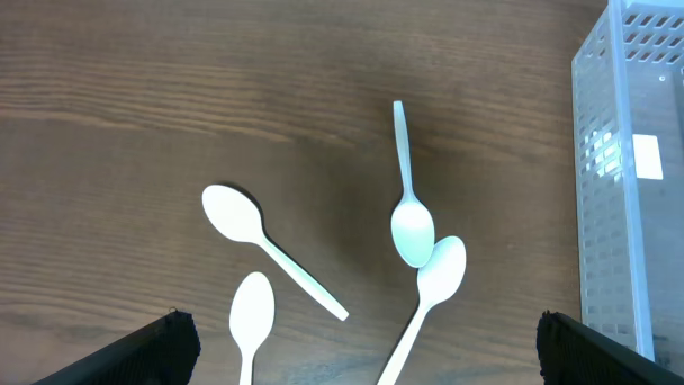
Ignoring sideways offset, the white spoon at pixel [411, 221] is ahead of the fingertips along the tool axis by 0.209 metres.
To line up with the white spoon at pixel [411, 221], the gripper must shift right.
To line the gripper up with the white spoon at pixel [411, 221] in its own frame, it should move 0.042 metres to the right and 0.082 metres down.
